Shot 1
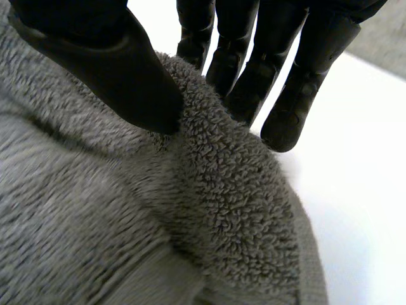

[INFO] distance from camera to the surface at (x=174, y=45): 0.450 m
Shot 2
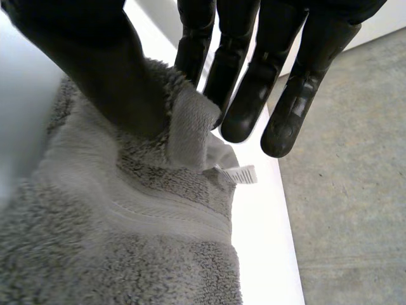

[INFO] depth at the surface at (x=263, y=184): 0.542 m
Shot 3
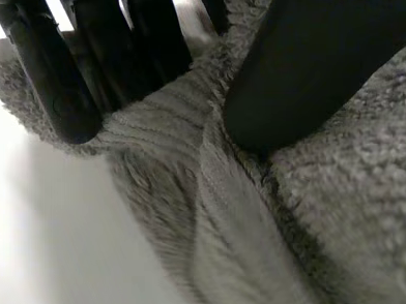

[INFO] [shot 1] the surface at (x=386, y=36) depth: 0.459 m
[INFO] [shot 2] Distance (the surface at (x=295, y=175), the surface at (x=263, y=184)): 0.140 m
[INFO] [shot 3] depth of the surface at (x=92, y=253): 0.271 m
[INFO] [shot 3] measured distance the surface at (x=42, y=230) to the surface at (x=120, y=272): 0.065 m
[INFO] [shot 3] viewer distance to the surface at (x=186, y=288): 0.255 m
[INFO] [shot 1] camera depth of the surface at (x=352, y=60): 0.478 m
